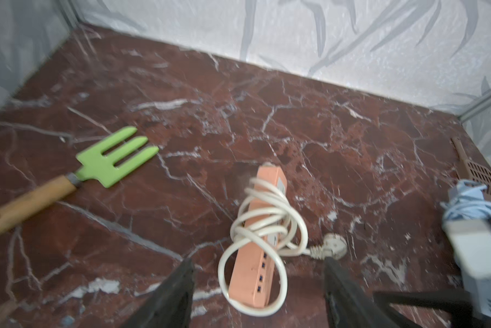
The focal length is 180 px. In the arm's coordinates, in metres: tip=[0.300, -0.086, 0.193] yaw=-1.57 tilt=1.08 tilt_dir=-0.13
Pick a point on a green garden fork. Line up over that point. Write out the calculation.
Green garden fork: at (98, 167)
Going straight down, the gripper lands at: (228, 282)
Gap right in the image ≈ -0.198 m
Gap up in the image ≈ 0.132 m
Image right, in the arm's axes = (cos(yaw), sin(yaw)) = (cos(-1.57), sin(-1.57)) = (0.001, -1.000)
Image up, in the arm's axes = (-sin(yaw), cos(yaw)) = (1.000, 0.001)
Move = gap right × image right + gap up × image up = -0.198 × (0.001, -1.000) + 0.132 × (1.000, 0.001) = (0.132, 0.198) m
Target = tip + move = (0.300, -0.086) + (0.132, 0.198) = (0.432, 0.112) m
Distance to move = √(0.132² + 0.198²) = 0.238 m
Lined up already (within 0.02 m)? 0.238 ≥ 0.02, so no
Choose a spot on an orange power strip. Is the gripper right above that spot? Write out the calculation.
Orange power strip: at (250, 281)
Going straight down, the gripper lands at: (228, 282)
Gap right in the image ≈ 0.023 m
Gap up in the image ≈ 0.000 m
Image right, in the arm's axes = (cos(yaw), sin(yaw)) = (cos(-1.57), sin(-1.57)) = (0.001, -1.000)
Image up, in the arm's axes = (-sin(yaw), cos(yaw)) = (1.000, 0.001)
Move = gap right × image right + gap up × image up = 0.023 × (0.001, -1.000) + 0.000 × (1.000, 0.001) = (0.000, -0.023) m
Target = tip + move = (0.300, -0.086) + (0.000, -0.023) = (0.300, -0.109) m
Distance to move = √(0.000² + (-0.023)²) = 0.023 m
Lined up (within 0.02 m)? 0.023 ≥ 0.02, so no
